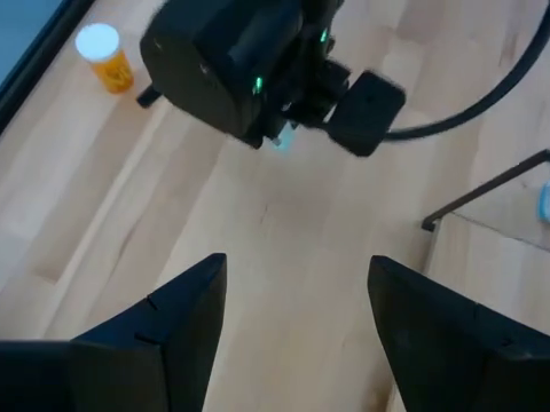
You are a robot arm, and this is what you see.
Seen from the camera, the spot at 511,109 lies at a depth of 47.7 cm.
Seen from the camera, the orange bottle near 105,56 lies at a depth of 38.6 cm.
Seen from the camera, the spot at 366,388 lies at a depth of 36.7 cm.
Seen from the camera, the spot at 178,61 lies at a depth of 16.5 cm.
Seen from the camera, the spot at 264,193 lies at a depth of 42.0 cm.
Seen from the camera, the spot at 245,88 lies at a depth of 17.0 cm.
